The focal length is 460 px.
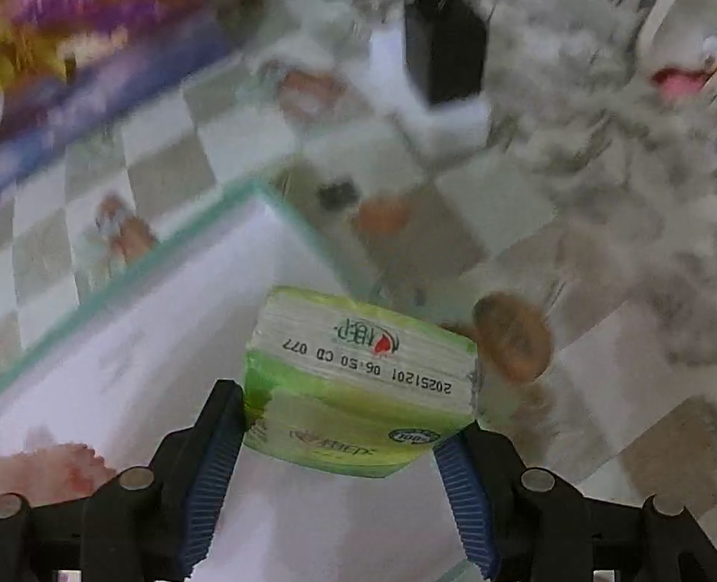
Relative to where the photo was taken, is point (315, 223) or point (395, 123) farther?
point (395, 123)

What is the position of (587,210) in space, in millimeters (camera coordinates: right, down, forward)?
(145, -49, 263)

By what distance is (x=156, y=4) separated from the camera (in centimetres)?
29.7

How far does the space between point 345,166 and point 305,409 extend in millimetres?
230

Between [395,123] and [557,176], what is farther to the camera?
[395,123]

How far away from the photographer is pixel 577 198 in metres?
0.27

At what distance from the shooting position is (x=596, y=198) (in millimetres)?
266

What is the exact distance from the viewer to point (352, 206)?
28.1cm

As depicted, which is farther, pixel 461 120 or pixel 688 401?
pixel 461 120

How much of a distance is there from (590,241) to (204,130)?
0.28 metres

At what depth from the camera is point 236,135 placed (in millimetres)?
314

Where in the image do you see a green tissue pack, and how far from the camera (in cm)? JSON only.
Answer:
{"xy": [360, 380], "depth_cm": 8.4}

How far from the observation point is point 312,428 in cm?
9.7

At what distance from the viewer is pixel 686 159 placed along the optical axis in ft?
0.89

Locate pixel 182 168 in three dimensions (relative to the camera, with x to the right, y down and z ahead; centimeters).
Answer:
(-12.7, -8.8, 30.8)

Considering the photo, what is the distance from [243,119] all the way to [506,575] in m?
0.33

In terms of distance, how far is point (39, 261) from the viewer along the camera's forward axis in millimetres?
293
